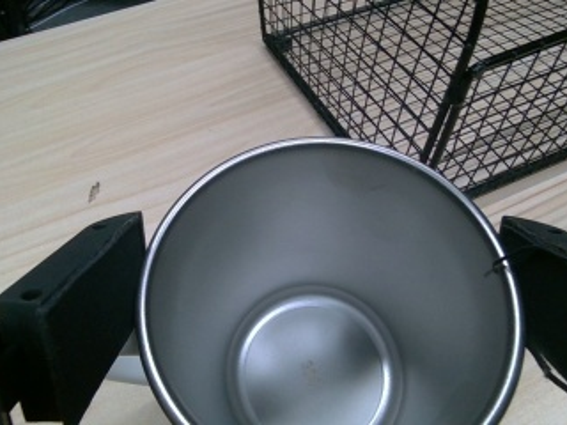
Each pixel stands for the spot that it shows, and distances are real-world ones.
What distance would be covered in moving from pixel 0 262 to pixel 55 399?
190 millimetres

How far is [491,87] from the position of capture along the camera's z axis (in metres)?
0.272

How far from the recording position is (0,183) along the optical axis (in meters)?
0.244

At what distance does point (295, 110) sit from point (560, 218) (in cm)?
17.4

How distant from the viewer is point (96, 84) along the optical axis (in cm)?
29.9

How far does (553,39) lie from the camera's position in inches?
5.32

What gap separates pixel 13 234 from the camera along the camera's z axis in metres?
0.221

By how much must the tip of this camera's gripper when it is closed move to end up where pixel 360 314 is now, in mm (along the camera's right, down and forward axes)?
(12, 23, 1)

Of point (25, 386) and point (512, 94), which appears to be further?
point (512, 94)

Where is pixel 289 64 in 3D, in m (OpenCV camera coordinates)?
(0.005, -0.111, 0.289)

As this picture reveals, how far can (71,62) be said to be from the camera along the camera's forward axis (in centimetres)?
31.8

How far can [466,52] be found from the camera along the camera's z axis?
12.5cm

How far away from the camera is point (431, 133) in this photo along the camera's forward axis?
155 mm

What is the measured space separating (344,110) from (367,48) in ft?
0.297

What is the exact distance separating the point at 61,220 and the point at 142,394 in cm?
11.6

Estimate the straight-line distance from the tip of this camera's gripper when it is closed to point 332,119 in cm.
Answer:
16.0

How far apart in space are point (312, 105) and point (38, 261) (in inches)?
7.69

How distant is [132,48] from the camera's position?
0.325 meters

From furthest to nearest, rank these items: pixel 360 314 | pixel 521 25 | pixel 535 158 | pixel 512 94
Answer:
pixel 521 25, pixel 512 94, pixel 535 158, pixel 360 314

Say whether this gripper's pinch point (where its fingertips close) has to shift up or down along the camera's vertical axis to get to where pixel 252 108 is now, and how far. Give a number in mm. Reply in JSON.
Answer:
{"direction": "up", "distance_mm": 81}

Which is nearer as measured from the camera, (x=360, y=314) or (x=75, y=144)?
(x=360, y=314)

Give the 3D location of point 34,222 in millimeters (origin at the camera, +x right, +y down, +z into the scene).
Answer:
(-145, 6, 225)

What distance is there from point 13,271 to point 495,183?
0.890ft

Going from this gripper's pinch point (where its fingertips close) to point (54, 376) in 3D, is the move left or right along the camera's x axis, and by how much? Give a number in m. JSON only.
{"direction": "left", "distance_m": 0.047}

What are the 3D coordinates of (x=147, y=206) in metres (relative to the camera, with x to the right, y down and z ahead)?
(-0.080, -0.004, 0.228)

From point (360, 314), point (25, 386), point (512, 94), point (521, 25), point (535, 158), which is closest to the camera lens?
point (25, 386)

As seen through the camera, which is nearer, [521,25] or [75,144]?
[75,144]
